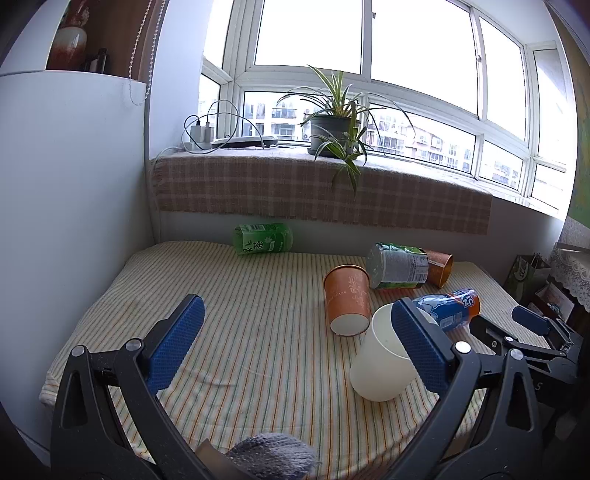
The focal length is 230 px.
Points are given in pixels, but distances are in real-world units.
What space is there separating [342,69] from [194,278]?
1229 mm

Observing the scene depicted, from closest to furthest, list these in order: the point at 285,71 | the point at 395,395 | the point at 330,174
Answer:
the point at 395,395, the point at 330,174, the point at 285,71

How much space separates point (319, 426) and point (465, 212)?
0.604m

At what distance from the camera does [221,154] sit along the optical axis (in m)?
0.460

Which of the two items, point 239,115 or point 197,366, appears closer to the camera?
point 197,366

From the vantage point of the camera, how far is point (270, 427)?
15.9 centimetres

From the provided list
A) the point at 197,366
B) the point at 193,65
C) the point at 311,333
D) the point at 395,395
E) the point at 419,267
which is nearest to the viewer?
the point at 395,395

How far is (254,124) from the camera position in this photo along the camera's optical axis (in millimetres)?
1155

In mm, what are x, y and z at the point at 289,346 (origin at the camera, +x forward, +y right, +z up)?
(261, -8, -141)

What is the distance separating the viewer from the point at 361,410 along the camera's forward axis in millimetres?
179

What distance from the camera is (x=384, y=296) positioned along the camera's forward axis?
368 millimetres

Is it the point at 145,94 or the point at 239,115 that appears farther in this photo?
the point at 239,115

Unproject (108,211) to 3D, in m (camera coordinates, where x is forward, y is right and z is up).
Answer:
(0.341, -0.376, 0.046)

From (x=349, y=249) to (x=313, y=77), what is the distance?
0.968 metres

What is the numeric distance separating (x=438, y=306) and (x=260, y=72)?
124.8 cm

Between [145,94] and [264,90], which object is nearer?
[145,94]

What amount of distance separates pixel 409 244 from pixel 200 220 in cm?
52.5

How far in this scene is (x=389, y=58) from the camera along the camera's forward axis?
3.088 ft

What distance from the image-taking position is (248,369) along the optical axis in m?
0.224

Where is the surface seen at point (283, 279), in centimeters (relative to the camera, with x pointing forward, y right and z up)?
(39.6, -2.1, -7.9)

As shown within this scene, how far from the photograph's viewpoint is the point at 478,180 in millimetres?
1149

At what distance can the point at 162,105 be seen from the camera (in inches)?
17.69

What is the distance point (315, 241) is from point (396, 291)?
221 millimetres
